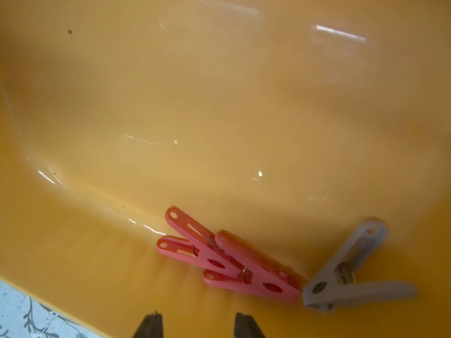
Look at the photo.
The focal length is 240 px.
Q1. Suppose a calibration error shifted a marker from the red clothespin near 237,268 to the grey plastic clothespin near 333,289. In which direction is the shift, right or left?
A1. Right.

Q2. Suppose the picture is mirrored left-to-right. Is the grey plastic clothespin near 333,289 then to the right or left of the red clothespin near 237,268?
A2. Left.

